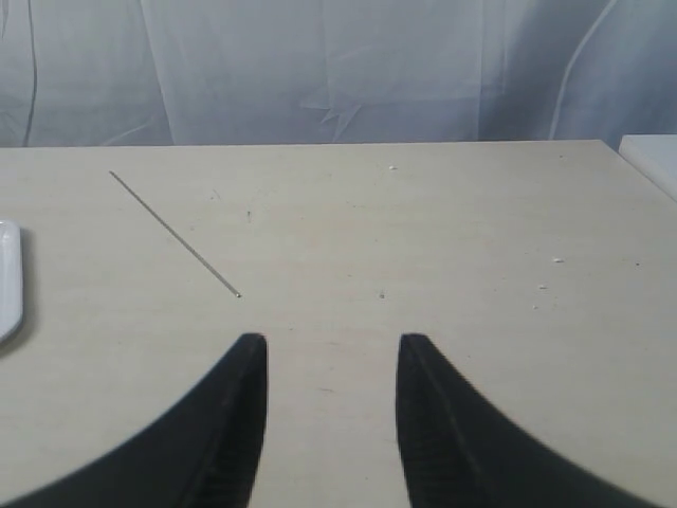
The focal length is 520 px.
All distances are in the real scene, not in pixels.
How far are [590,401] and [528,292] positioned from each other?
10.8 cm

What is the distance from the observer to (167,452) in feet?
0.231

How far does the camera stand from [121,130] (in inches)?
29.83

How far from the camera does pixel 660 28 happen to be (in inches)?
27.32

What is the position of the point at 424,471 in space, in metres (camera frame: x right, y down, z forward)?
(0.016, 0.043, 0.094)

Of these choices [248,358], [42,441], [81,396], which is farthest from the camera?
[81,396]

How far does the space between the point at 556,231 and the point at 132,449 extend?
19.44 inches

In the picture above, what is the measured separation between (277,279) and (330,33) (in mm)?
393

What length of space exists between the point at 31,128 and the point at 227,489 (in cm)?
82.1

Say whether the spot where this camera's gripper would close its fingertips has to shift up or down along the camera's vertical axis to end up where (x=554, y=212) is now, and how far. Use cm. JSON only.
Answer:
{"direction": "up", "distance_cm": 5.2}

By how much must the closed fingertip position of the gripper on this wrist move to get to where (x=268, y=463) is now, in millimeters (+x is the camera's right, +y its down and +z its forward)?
(-38, 99, 178)

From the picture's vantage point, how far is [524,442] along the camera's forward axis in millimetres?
76

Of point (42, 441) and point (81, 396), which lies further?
point (81, 396)

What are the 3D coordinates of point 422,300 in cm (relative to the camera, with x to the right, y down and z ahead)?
(6.9, 5.4, 41.7)

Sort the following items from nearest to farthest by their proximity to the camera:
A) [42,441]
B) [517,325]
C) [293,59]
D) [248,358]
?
[248,358] < [42,441] < [517,325] < [293,59]

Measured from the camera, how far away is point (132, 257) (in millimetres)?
464

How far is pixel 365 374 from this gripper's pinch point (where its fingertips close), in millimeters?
242

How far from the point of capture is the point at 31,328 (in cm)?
38.7

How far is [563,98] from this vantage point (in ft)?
2.444

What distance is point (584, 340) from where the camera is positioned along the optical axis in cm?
38.0

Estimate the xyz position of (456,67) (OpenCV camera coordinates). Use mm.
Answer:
(164, -226, 716)

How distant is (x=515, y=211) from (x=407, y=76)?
28.3cm

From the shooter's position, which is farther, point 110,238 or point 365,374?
point 110,238

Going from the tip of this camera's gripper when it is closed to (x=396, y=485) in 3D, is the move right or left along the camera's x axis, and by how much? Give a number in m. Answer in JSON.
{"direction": "right", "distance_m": 0.033}

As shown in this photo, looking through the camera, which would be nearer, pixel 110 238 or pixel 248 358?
pixel 248 358

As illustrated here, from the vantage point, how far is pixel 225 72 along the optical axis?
2.329 ft

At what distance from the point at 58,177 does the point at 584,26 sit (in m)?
0.683
